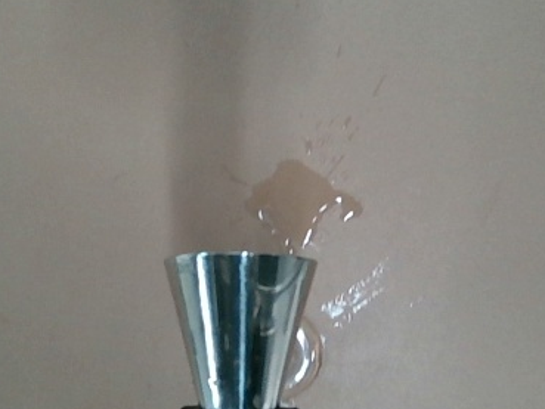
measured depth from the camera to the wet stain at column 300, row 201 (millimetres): 353
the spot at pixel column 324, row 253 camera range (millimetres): 360
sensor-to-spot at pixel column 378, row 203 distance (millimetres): 352
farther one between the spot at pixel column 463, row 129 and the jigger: spot at pixel column 463, row 129
